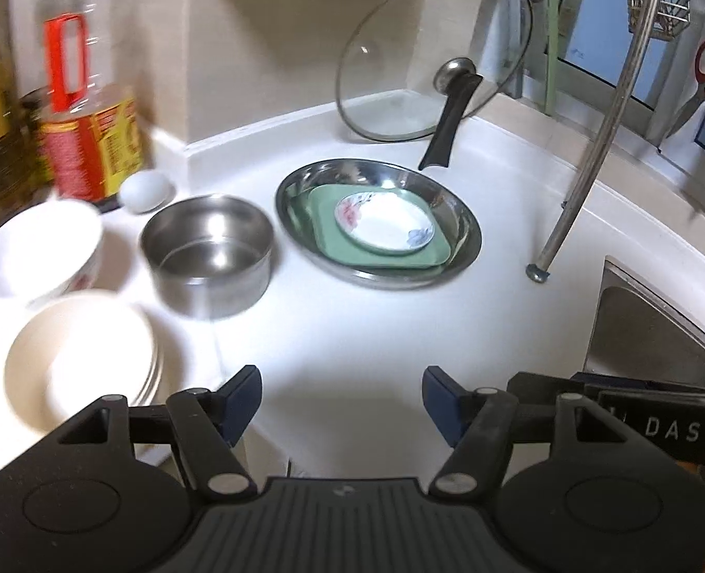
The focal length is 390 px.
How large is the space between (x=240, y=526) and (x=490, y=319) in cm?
33.6

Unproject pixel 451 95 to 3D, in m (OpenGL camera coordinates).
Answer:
(0.133, 0.254, -0.463)

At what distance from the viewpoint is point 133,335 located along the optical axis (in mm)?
222

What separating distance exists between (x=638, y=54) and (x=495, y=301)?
0.281 m

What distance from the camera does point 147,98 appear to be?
14.98 inches

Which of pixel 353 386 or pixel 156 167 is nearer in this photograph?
pixel 353 386

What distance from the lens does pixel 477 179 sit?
561 mm

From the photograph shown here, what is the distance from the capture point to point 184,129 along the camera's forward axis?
363mm

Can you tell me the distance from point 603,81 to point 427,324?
64.9cm

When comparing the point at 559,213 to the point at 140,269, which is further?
the point at 559,213

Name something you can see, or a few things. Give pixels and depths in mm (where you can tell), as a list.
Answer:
- green square plate [324,220]: 400 mm
- steel bowl [207,253]: 344 mm
- rack leg [592,157]: 305 mm
- egg [147,191]: 356 mm
- white bowl [40,253]: 262 mm
- glass lid [431,53]

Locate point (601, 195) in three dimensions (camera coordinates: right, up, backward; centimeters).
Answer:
(42.1, 15.1, -54.3)

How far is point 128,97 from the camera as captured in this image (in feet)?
1.033

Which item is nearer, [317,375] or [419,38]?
[317,375]

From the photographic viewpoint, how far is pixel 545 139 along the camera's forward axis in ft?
1.863

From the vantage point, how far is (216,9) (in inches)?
11.52

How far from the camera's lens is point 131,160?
35.6 centimetres

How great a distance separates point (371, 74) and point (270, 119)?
219 millimetres
